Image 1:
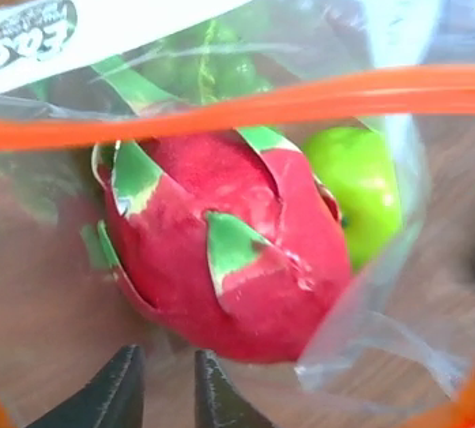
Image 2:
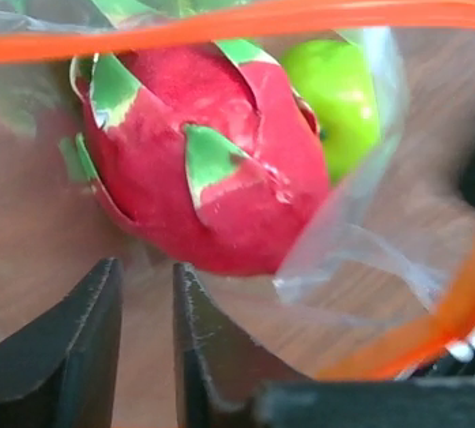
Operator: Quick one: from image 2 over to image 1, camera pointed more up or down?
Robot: up
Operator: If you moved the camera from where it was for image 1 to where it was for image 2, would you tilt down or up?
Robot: down
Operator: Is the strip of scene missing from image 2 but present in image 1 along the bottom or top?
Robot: top
